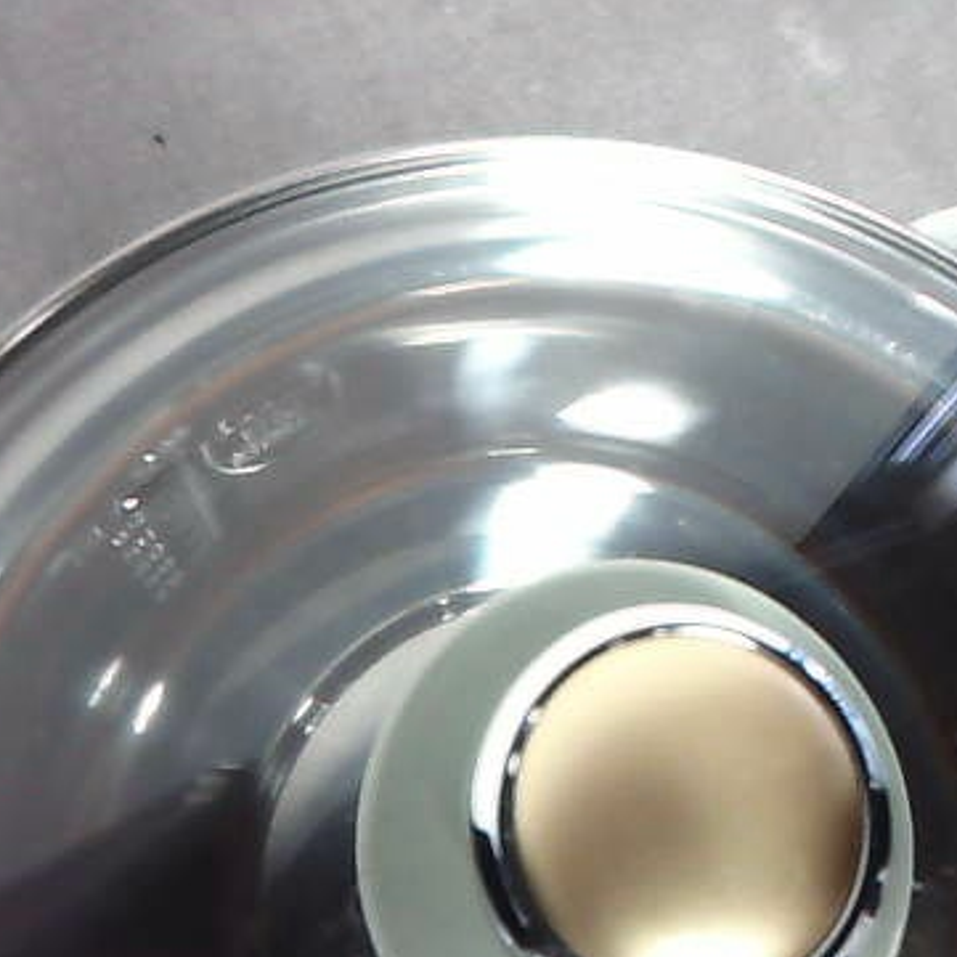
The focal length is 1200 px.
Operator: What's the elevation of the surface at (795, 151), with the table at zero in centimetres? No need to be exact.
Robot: 0
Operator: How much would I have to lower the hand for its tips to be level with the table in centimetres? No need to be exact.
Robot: 19
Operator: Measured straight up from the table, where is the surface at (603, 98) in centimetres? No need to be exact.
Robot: 0
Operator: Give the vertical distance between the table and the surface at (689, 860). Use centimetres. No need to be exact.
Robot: 19
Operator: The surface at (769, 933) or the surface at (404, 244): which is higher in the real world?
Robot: surface at (769, 933)
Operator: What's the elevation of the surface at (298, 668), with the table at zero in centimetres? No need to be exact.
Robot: 9
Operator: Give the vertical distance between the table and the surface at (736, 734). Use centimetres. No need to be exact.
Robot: 19
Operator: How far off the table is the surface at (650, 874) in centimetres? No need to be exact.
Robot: 19
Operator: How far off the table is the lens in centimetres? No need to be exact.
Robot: 33
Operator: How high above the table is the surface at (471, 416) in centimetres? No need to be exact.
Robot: 11
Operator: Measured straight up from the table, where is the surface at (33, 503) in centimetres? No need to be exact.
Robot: 13
